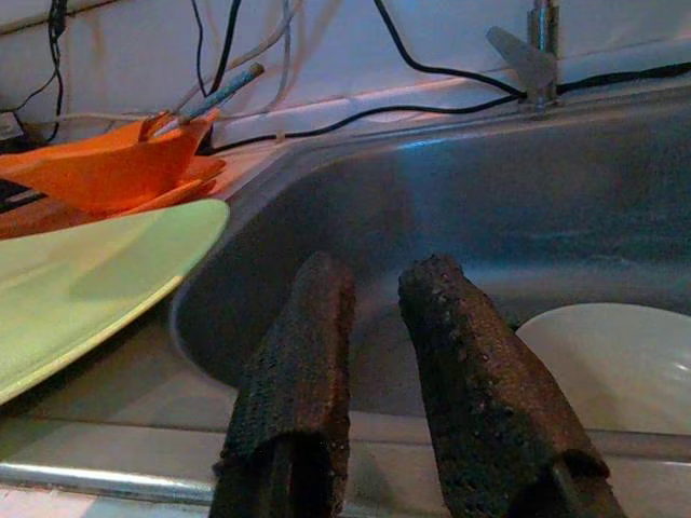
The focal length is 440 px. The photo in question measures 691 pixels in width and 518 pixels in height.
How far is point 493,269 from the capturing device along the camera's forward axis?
1.506ft

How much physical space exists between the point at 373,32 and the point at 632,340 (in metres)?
0.39

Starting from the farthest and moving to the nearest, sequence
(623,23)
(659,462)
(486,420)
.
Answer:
(623,23) → (659,462) → (486,420)

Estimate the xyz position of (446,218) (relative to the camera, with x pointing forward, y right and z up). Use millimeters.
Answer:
(453, 107, 35)

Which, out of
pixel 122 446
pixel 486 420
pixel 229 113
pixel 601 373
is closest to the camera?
pixel 486 420

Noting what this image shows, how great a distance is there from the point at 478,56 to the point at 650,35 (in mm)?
164

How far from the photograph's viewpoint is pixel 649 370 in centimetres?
30.8

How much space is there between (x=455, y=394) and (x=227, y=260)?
22.9 cm

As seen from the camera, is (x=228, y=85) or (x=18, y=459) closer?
(x=18, y=459)

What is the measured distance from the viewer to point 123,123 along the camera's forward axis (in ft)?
1.99

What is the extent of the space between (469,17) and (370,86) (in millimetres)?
126

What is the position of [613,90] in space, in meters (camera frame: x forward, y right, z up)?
(0.436, 0.275, 0.165)

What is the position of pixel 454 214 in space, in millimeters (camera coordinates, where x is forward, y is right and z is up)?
(449, 115, 40)

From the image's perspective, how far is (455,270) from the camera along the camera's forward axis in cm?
9.2

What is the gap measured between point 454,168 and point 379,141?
3.20 inches

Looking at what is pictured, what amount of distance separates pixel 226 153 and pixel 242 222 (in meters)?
0.26

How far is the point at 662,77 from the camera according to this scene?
0.43 meters

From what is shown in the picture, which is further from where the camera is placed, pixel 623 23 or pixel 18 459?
pixel 623 23

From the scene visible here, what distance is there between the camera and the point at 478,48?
45.7cm

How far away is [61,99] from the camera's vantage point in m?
0.61

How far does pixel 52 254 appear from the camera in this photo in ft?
0.89

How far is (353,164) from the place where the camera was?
0.44 m
